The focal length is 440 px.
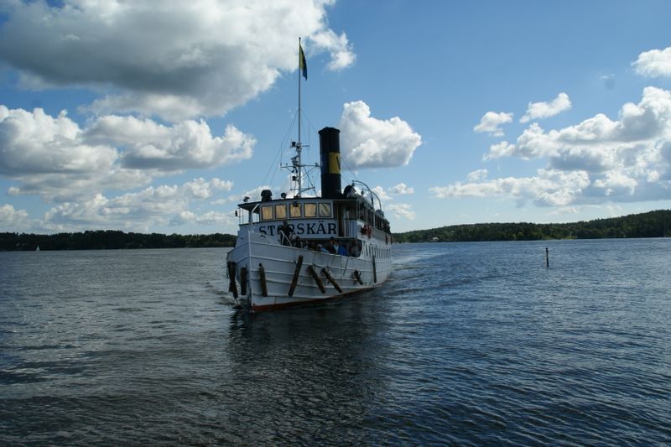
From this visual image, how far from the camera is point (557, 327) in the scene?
18.6 m

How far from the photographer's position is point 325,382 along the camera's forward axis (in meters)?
11.6

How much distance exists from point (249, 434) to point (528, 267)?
187ft

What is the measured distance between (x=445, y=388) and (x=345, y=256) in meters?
15.5

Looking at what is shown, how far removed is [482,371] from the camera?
12.4 metres

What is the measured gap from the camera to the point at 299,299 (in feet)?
76.7

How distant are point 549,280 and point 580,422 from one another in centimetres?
3475

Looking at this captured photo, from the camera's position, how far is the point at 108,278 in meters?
55.6

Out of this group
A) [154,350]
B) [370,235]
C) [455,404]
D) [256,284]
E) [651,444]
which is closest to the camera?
[651,444]

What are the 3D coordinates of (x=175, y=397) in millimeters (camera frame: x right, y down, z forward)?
(-3775, 4122, 10438)

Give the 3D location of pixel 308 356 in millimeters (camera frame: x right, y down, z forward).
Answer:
(-881, 4311, 14281)

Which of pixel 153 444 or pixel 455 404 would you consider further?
pixel 455 404

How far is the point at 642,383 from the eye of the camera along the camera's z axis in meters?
11.3

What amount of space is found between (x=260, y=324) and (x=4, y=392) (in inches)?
395

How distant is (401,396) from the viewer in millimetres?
10539

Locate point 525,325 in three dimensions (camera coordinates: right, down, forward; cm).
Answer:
(820, 442, 1908)

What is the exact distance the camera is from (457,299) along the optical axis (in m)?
28.4

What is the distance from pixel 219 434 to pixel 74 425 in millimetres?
3146

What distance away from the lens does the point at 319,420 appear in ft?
30.0

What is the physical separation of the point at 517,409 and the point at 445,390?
1.76m

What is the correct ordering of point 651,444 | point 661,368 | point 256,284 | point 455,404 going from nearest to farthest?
point 651,444, point 455,404, point 661,368, point 256,284

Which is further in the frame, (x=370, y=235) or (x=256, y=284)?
(x=370, y=235)

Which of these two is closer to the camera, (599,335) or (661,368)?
(661,368)
